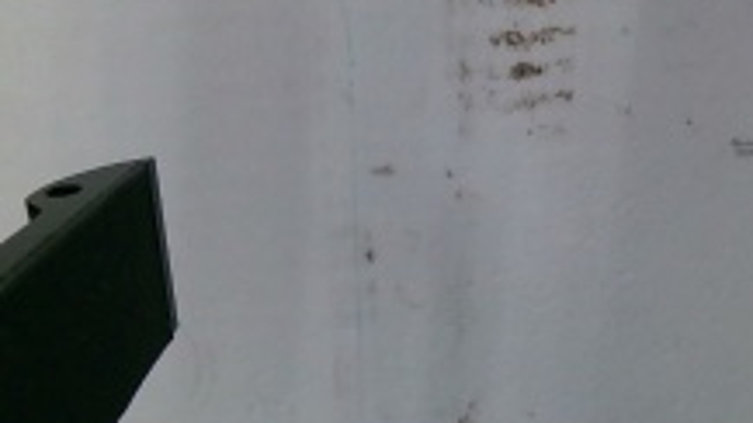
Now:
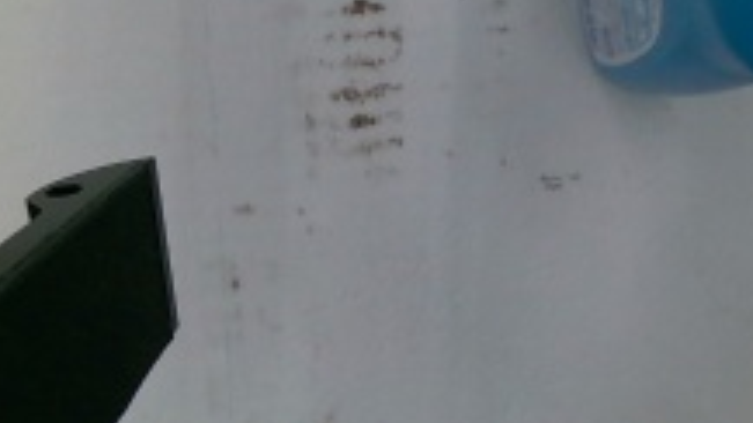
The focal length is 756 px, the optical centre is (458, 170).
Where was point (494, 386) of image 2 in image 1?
[661, 377]
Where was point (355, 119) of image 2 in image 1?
[518, 68]
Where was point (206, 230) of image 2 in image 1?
[338, 193]
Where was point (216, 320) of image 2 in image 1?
[347, 295]
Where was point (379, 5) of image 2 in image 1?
out of view
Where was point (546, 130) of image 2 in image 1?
[743, 85]
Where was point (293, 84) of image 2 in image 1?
[445, 25]
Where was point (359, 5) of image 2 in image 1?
out of view
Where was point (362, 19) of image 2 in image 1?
out of view
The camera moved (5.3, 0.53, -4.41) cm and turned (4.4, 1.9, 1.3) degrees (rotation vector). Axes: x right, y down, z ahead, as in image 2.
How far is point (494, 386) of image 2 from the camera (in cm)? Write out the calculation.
In image 1: (661, 377)
Lens distortion: small
With the camera's turn undone = (661, 377) rotated by (-4.4, -1.9, -1.3) degrees = (644, 434)
Disparity in x = 644 - 494 = 150 px
Pixels from centre = 644 - 458 = 186 px
Depth = (focal length × move right - pixels from centre × move ahead) / disparity = (756 × 5.3 - 186 × (-4.41)) / 150 = (4006.8 - (-820.26)) / 150 = 4827.06 / 150 = 32.2 cm
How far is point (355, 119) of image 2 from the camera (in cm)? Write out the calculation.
In image 1: (518, 68)
Lens distortion: small
With the camera's turn undone = (518, 68) rotated by (-4.4, -1.9, -1.3) degrees = (491, 126)
Disparity in x = 491 - 355 = 136 px
Pixels from centre = 491 - 458 = 33 px
Depth = (focal length × move right - pixels from centre × move ahead) / disparity = (756 × 5.3 - 33 × (-4.41)) / 136 = (4006.8 - (-145.53)) / 136 = 4152.33 / 136 = 30.5 cm
